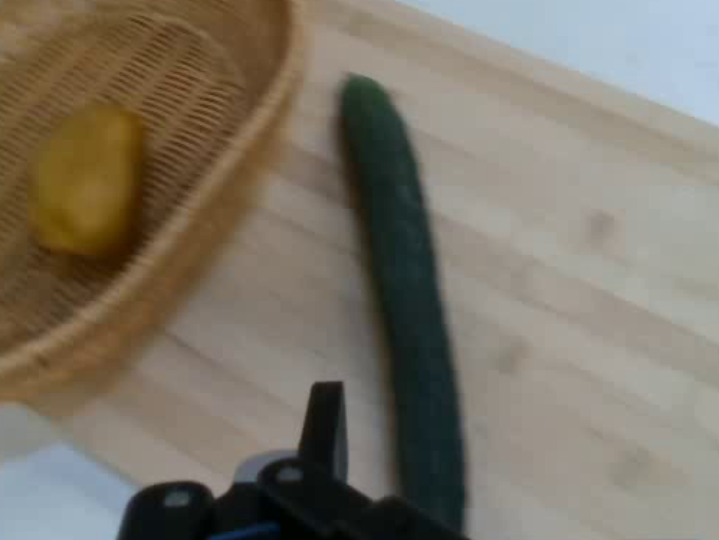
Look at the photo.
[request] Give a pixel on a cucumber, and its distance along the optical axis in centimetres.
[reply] <409, 298>, 44.1 cm
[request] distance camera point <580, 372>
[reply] 44.9 cm
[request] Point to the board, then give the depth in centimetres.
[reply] <603, 284>, 47.2 cm
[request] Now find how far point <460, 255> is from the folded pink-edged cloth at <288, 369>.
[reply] Not found
